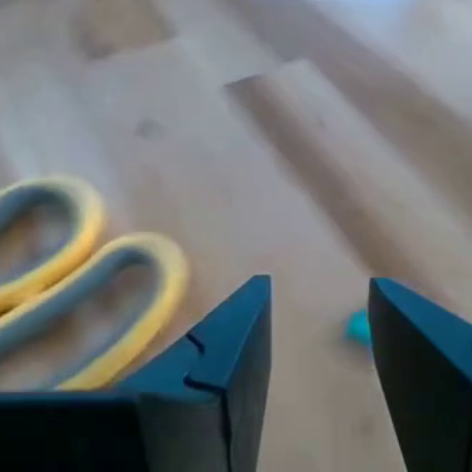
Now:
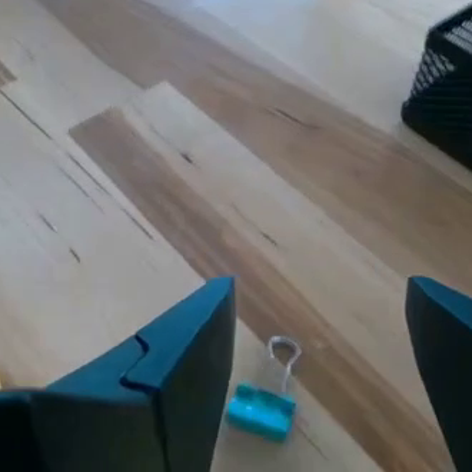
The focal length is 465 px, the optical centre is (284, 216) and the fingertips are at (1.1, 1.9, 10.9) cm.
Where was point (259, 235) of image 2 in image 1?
[377, 195]
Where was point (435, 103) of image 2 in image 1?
out of view
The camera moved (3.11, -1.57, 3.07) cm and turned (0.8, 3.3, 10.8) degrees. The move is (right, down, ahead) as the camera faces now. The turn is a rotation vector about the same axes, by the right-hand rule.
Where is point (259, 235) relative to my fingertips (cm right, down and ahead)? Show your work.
In image 1: (377, 195)
Lens distortion: small
Without the rotation = (377, 195) rotated by (-0.8, -3.3, -10.8) degrees = (345, 187)
Disparity in x = 345 - 259 = 86 px
Pixels from centre = 345 - 284 = 61 px
Depth = (focal length * move right - pixels from centre * move ahead) / disparity = (465 * 3.11 - 61 * 3.07) / 86 = (1446.15 - 187.27) / 86 = 1258.88 / 86 = 14.6 cm
Right of the camera = (x - centre x) * depth / focal length = (259 - 284) * 14.6 / 465 = -0.8 cm
Down from the camera = (y - centre y) * depth / focal length = (235 - 216) * 14.6 / 465 = 0.6 cm
Offset = (right, down, depth) - fingertips = (-0.8, 0.6, 14.6) - (1.1, 1.9, 10.9) = (-1.9, -1.3, 3.7) cm
Between the fingers? no
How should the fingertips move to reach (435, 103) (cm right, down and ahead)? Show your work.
In image 1: out of view, so can't triangulate
Depth ≈ 16.2 cm
Right of the camera = (x - centre x) * depth / focal length = (435 - 284) * 16.2 / 465 = 5.3 cm
Down from the camera = (y - centre y) * depth / focal length = (103 - 216) * 16.2 / 465 = -3.9 cm
Offset = (right, down, depth) - fingertips = (5.3, -3.9, 16.2) - (1.1, 1.9, 10.9) = (4.2, -5.8, 5.3) cm
Between the fingers? no
